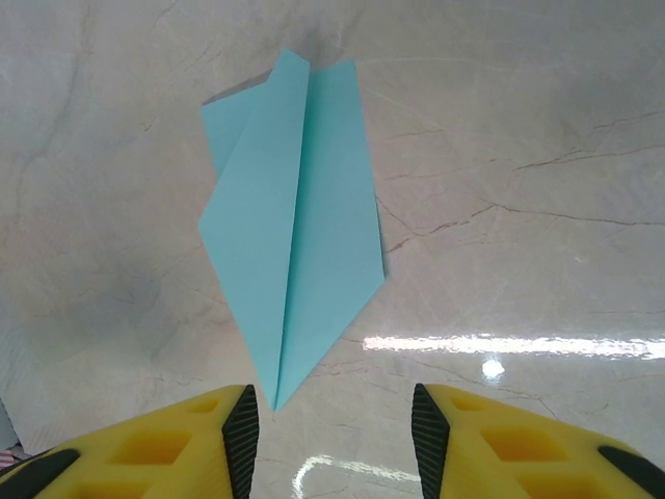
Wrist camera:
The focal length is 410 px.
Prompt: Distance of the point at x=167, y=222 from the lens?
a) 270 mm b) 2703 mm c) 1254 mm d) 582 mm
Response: a) 270 mm

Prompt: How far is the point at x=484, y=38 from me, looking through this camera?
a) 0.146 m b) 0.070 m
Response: a) 0.146 m

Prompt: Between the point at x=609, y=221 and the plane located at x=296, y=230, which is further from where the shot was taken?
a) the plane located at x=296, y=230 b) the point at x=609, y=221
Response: a) the plane located at x=296, y=230

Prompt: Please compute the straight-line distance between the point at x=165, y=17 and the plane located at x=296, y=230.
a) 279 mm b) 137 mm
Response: b) 137 mm

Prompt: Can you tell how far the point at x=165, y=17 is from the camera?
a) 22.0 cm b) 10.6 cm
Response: a) 22.0 cm

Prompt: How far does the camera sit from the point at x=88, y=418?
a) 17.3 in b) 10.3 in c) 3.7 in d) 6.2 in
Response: a) 17.3 in

